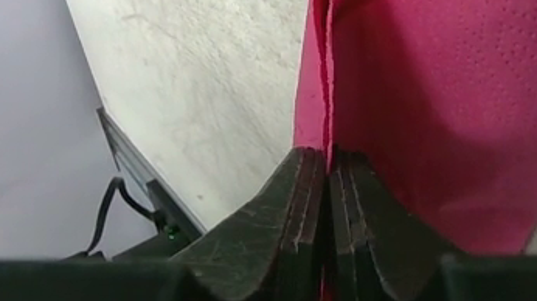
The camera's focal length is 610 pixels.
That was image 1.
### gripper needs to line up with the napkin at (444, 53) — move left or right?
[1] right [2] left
[1] right

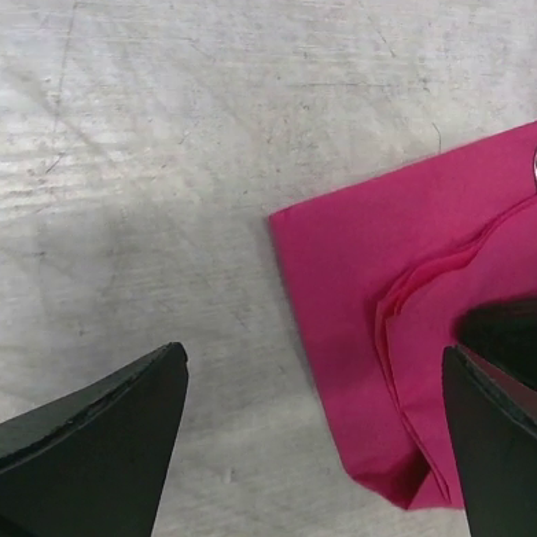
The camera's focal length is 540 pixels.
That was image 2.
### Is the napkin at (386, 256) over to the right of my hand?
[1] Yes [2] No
[1] Yes

